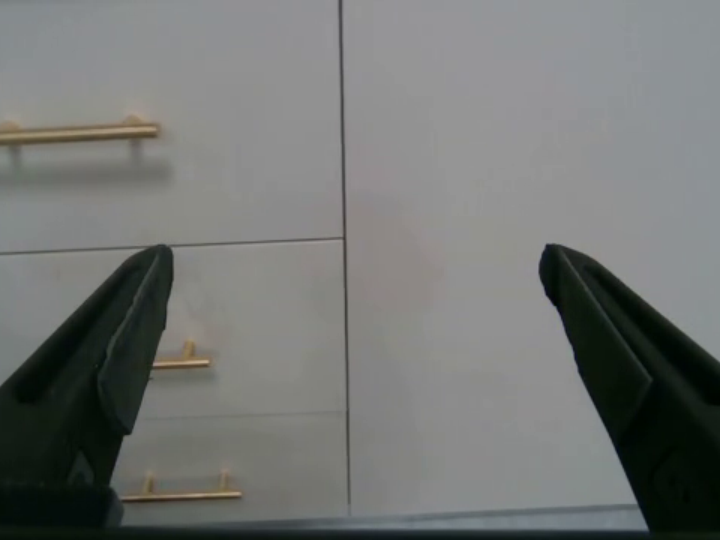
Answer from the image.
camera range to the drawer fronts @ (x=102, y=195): 37.1 cm
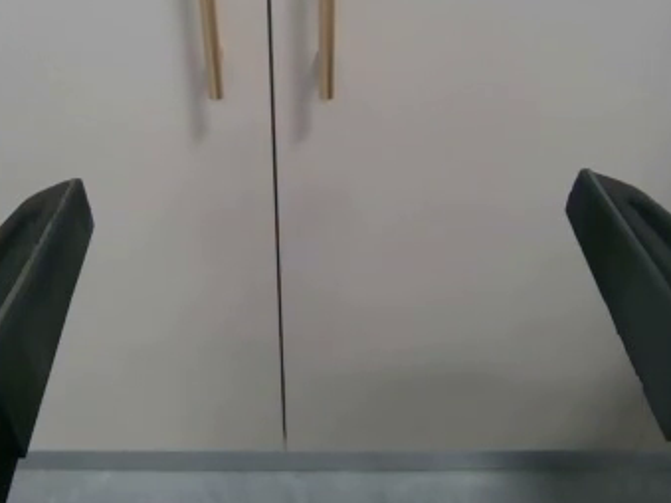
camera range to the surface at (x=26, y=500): 81.3 cm
